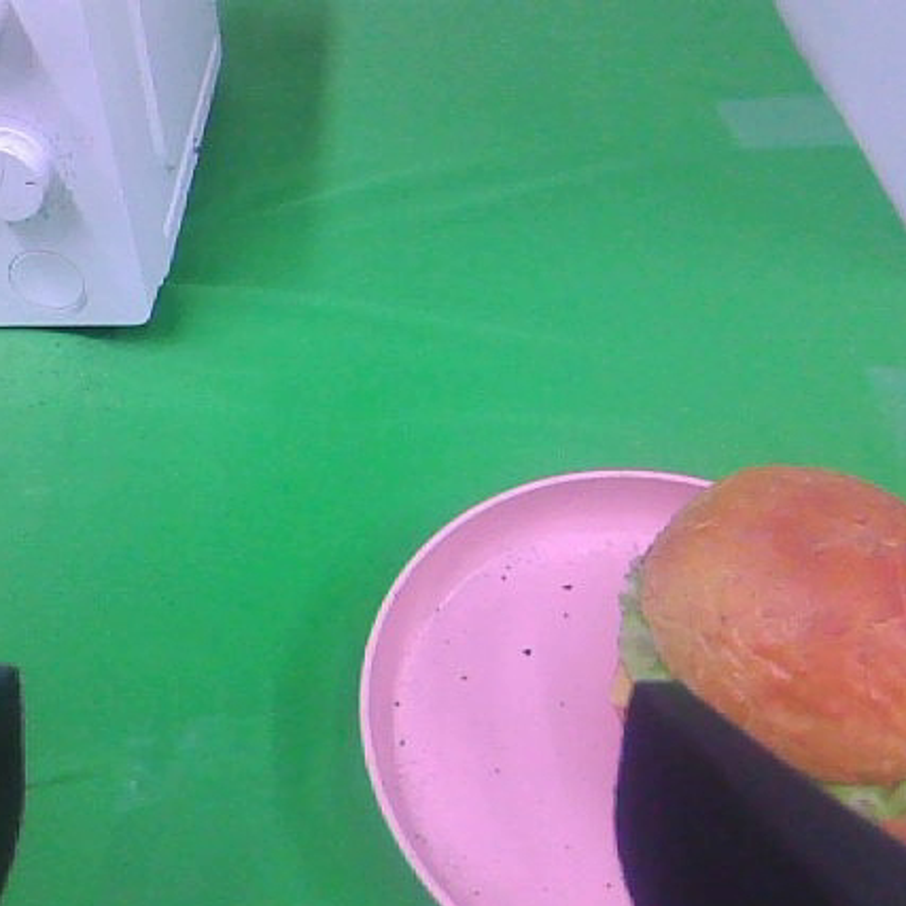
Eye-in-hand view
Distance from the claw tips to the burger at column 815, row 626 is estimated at 24cm.
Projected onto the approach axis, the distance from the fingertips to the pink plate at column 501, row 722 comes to 22cm.
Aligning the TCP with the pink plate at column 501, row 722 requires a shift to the right.
